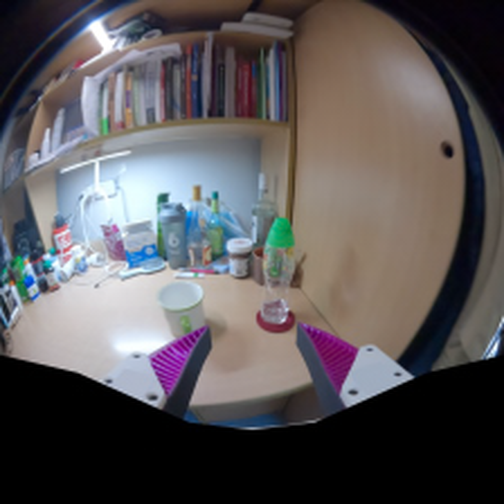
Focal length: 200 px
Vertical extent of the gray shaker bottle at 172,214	21.0 centimeters
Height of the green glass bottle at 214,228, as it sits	22.7 centimeters
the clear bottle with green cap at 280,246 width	5.6 centimeters
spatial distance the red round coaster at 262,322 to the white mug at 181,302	18.9 centimeters
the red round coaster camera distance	42.5 centimeters
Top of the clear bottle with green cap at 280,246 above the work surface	22.8 centimeters
